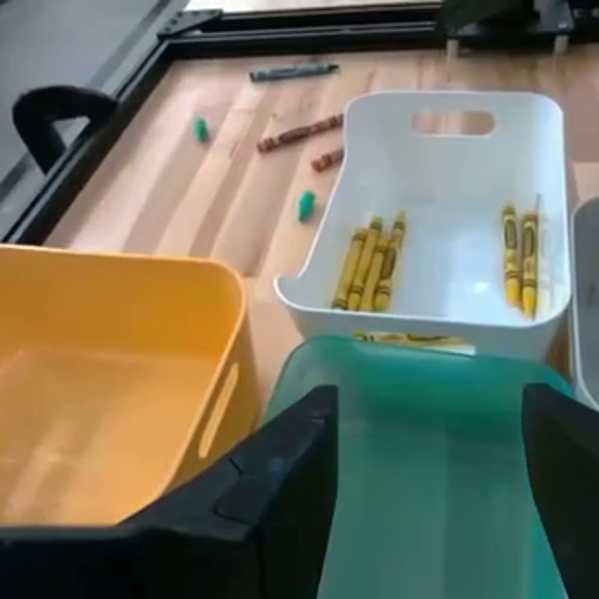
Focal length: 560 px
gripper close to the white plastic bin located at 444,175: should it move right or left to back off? left
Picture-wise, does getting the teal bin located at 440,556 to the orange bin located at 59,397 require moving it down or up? up
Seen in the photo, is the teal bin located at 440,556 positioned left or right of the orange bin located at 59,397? right
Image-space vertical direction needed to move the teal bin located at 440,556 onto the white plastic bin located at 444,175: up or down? up
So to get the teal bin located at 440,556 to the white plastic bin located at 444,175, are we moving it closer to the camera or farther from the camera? farther
